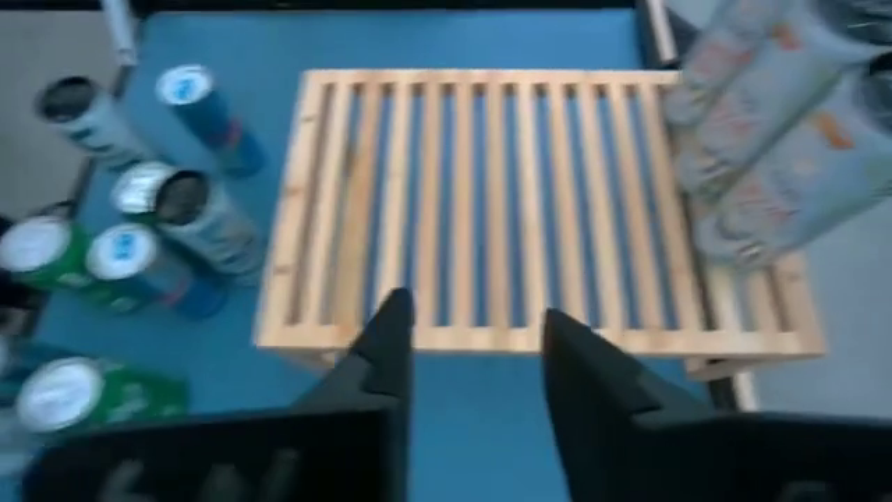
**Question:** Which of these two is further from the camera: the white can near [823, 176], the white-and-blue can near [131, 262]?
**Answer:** The white-and-blue can is the farther one.

